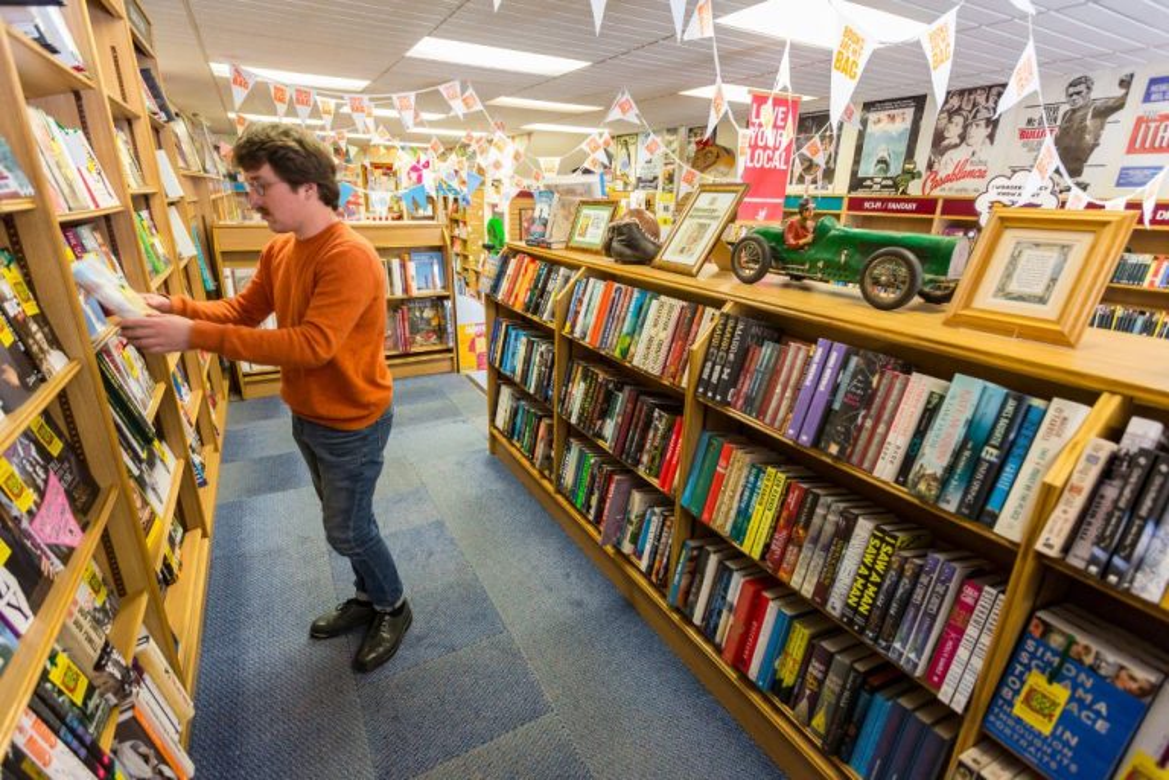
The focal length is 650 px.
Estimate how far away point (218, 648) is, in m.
1.958
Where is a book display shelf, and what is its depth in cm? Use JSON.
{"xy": [404, 294], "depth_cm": 430.7}
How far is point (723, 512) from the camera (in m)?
1.704
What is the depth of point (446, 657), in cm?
195.3
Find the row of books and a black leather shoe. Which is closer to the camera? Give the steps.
Row of books: pixel (895, 419), depth ≈ 130.0 cm
Black leather shoe: pixel (382, 639), depth ≈ 193.8 cm
Depths: 130.0 < 193.8
Closer to the camera: row of books
